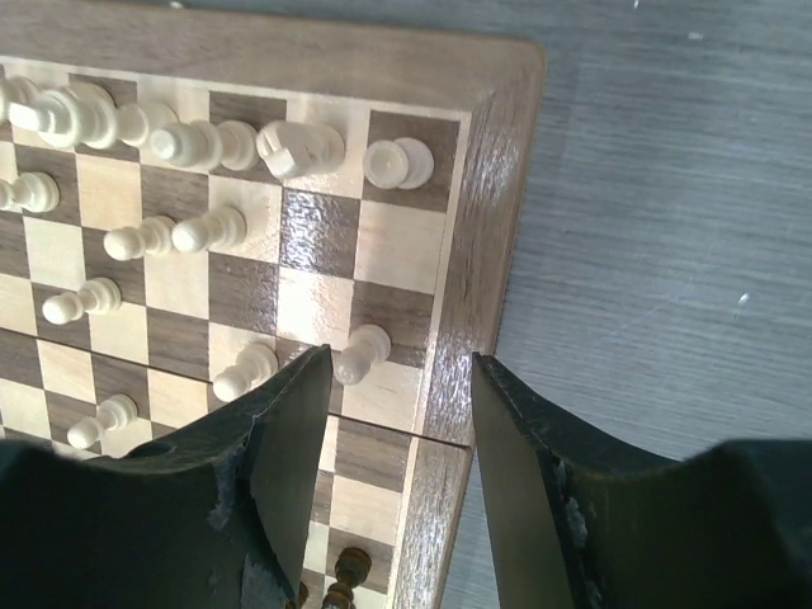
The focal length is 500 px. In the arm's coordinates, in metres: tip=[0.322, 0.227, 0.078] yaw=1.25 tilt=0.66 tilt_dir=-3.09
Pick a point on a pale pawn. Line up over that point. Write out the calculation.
Pale pawn: pixel (368, 349)
Going straight down, the gripper lands at: (426, 328)
Error right in the image ≈ -0.017 m
Error up in the image ≈ -0.005 m
Image right, in the arm's axes = (cos(yaw), sin(yaw)) = (cos(1.25), sin(1.25)) = (0.315, 0.949)
Image up, in the arm's axes = (-sin(yaw), cos(yaw)) = (-0.949, 0.315)
Move = error right × image right + error up × image up = -0.017 × (0.315, 0.949) + (-0.005) × (-0.949, 0.315) = (-0.001, -0.018) m
Goal = tip + move = (0.322, 0.227) + (-0.001, -0.018) = (0.321, 0.209) m
Distance to move = √((-0.001)² + (-0.018)²) = 0.018 m
Lined up before the move (within 0.02 m)? 0.018 < 0.02, so yes
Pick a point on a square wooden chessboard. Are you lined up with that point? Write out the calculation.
Square wooden chessboard: pixel (339, 254)
Going straight down, the gripper lands at: (426, 328)
Error right in the image ≈ -0.033 m
Error up in the image ≈ 0.026 m
Image right, in the arm's axes = (cos(yaw), sin(yaw)) = (cos(1.25), sin(1.25)) = (0.315, 0.949)
Image up, in the arm's axes = (-sin(yaw), cos(yaw)) = (-0.949, 0.315)
Move = error right × image right + error up × image up = -0.033 × (0.315, 0.949) + 0.026 × (-0.949, 0.315) = (-0.035, -0.023) m
Goal = tip + move = (0.322, 0.227) + (-0.035, -0.023) = (0.287, 0.204) m
Distance to move = √((-0.035)² + (-0.023)²) = 0.042 m
Lined up (within 0.02 m)? 0.042 ≥ 0.02, so no
